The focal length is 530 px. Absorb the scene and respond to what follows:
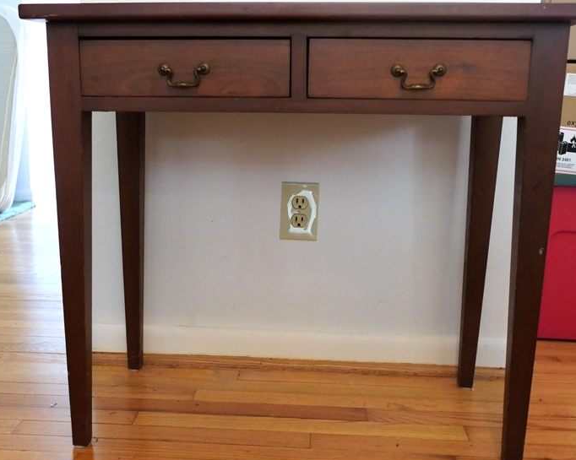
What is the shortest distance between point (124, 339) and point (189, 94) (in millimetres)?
712

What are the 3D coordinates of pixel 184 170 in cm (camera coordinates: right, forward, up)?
(-24, 122, 14)

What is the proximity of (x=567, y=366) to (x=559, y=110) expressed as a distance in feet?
2.48

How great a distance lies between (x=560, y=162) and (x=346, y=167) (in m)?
0.56

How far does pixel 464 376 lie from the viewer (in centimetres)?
116

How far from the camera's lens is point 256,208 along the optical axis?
1230mm

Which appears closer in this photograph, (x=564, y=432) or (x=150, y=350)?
(x=564, y=432)

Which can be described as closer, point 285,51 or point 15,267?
point 285,51

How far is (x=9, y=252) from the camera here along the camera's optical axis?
2146 millimetres

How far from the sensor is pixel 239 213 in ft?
4.05

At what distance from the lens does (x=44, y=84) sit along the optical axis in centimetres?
307

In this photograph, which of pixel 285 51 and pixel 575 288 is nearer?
pixel 285 51

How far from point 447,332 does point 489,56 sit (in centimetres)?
70

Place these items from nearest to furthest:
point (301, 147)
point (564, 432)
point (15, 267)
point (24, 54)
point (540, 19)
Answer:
point (540, 19)
point (564, 432)
point (301, 147)
point (15, 267)
point (24, 54)

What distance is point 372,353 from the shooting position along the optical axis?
1.26 meters

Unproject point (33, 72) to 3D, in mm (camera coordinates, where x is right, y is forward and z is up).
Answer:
(-1437, 3010, 891)

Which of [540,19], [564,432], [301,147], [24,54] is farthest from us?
[24,54]

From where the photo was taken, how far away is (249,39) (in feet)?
2.59

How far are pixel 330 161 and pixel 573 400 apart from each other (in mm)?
721

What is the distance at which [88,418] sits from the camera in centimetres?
94

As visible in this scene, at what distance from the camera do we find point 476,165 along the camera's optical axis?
108 centimetres

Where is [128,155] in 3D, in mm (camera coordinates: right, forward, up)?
(-335, 1122, 156)

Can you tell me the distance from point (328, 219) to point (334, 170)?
11 centimetres
